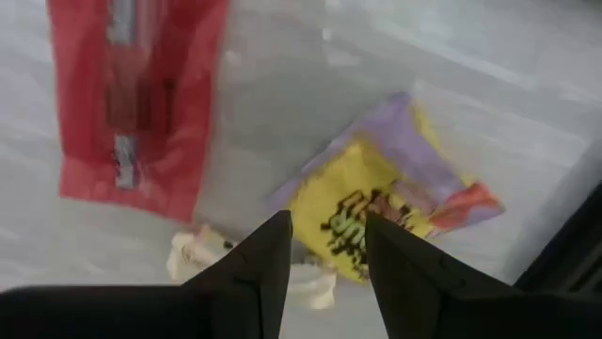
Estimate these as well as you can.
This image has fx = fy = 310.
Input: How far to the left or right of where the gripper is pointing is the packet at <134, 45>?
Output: Left 2.7 inches.
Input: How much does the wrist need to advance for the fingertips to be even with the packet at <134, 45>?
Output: 0.7 inches.
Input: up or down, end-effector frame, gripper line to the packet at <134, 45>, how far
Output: Up 2.3 inches.
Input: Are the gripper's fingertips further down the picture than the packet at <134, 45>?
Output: Yes.
